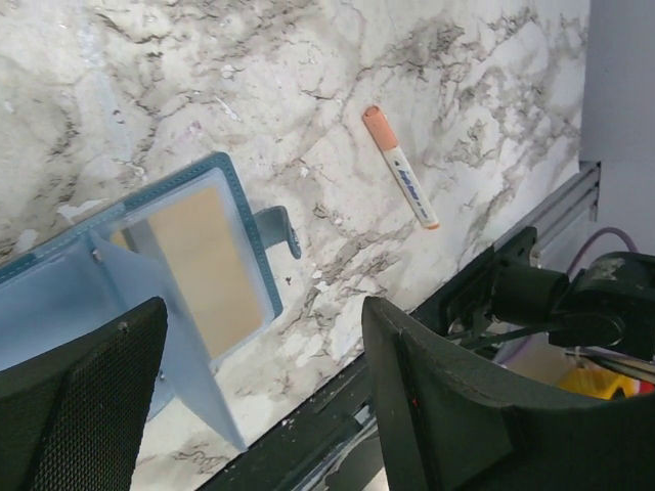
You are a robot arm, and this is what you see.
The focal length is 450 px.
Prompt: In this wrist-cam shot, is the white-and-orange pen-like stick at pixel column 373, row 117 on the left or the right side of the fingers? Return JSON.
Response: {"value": "right"}

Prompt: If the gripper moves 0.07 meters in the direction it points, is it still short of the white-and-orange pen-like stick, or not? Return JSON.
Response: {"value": true}

